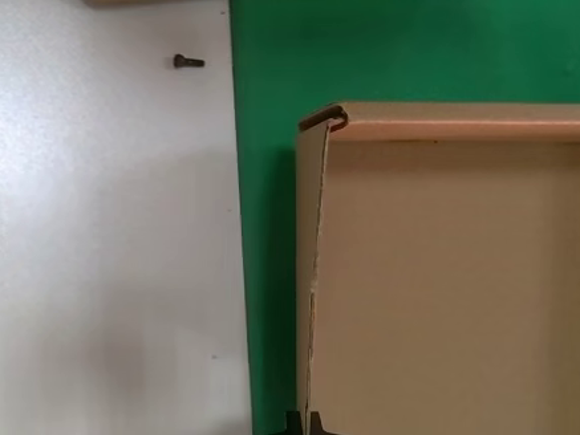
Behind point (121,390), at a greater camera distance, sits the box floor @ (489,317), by 1.2 inches.
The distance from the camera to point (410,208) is 8.9 inches.
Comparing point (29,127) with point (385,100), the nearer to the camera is point (29,127).
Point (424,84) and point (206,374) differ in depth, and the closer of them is point (206,374).
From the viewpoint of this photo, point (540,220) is 9.6 inches away.
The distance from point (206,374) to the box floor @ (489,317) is 5.2 inches.
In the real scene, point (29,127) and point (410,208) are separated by 6.3 inches, point to point.
